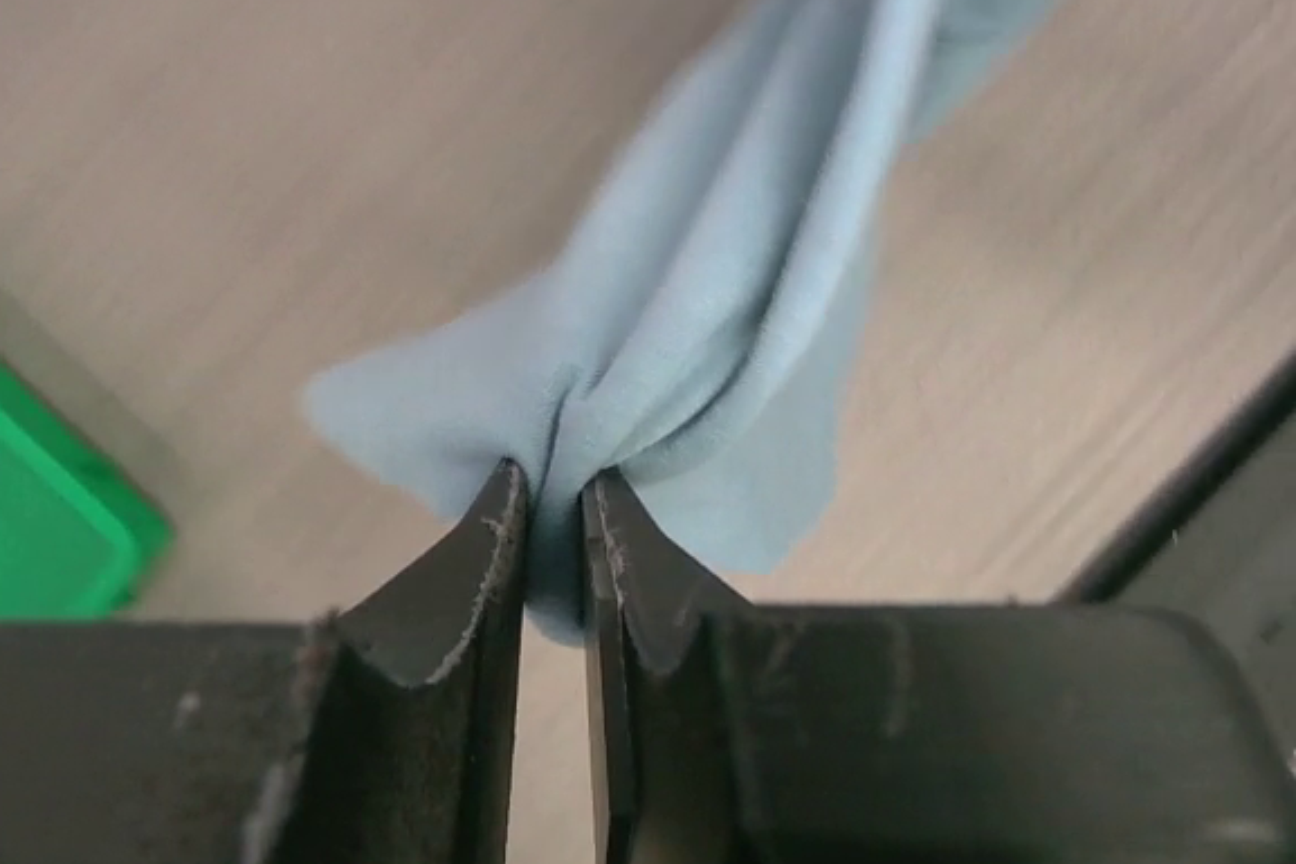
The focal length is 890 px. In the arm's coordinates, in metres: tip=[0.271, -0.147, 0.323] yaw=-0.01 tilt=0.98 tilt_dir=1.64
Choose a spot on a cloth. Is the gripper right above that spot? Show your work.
Cloth: pixel (679, 353)
Spot straight below the gripper: (639, 457)
Error right in the picture ≈ 0.021 m
Error up in the picture ≈ 0.019 m
Picture right, in the arm's axes = (cos(yaw), sin(yaw)) = (cos(-0.01), sin(-0.01)) = (1.000, -0.010)
Picture up, in the arm's axes = (-sin(yaw), cos(yaw)) = (0.010, 1.000)
Move = error right × picture right + error up × picture up = 0.021 × (1.000, -0.010) + 0.019 × (0.010, 1.000) = (0.021, 0.019) m
New position = tip + move = (0.271, -0.147) + (0.021, 0.019) = (0.292, -0.128) m
Length of the move = √(0.021² + 0.019²) = 0.028 m
Lined up (within 0.02 m)? 0.028 ≥ 0.02, so no
